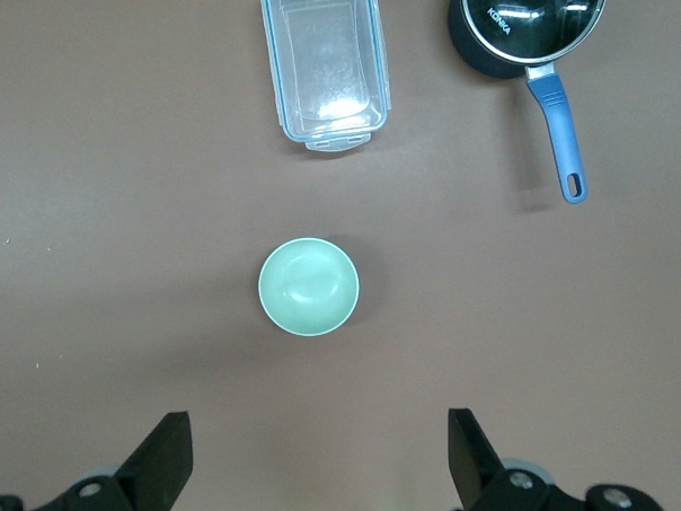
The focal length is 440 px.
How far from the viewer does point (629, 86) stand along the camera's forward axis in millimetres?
587

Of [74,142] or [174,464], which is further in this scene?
[74,142]

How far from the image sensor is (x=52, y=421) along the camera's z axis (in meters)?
0.66

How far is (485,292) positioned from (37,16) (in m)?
0.72

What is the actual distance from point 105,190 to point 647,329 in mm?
811

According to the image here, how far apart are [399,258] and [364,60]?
26.8 centimetres

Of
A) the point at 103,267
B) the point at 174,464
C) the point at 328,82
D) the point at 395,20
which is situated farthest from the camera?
the point at 103,267

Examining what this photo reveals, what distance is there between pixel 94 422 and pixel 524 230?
70.2 cm

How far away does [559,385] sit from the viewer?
0.64 metres

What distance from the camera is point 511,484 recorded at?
0.333ft

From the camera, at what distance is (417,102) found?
599 millimetres

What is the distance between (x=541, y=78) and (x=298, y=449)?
61.2 cm

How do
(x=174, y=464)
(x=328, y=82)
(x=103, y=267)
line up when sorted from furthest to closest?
(x=103, y=267) → (x=328, y=82) → (x=174, y=464)

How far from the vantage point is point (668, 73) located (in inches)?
22.99

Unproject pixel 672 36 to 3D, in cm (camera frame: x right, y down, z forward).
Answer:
(44.8, -29.5, 57.8)

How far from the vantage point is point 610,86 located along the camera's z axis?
0.59 meters

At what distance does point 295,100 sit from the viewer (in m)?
0.55

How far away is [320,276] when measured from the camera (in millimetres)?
627

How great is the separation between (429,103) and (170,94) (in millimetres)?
355

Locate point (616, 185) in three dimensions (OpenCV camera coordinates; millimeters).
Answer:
(390, -99, 605)

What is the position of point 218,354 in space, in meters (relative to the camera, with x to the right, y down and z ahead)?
(-0.181, 0.147, 0.647)

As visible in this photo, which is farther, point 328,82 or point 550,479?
point 550,479

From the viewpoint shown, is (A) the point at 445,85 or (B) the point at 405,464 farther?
(B) the point at 405,464
